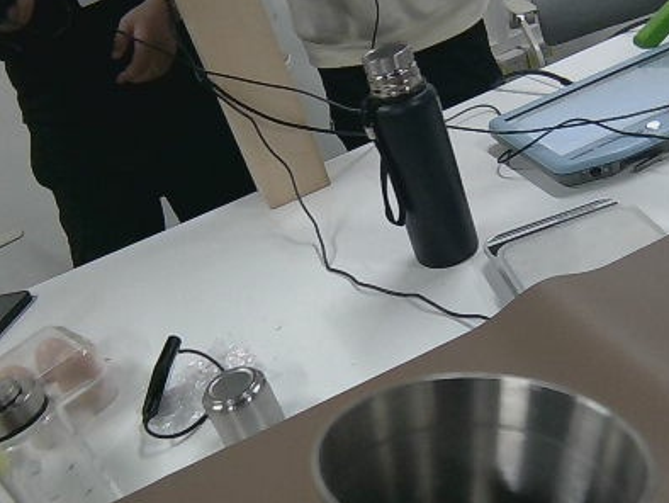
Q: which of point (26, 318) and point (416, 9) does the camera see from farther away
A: Point (416, 9).
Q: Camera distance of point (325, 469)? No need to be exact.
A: 18 cm.
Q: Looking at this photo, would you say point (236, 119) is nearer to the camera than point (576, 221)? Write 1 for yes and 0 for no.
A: 0
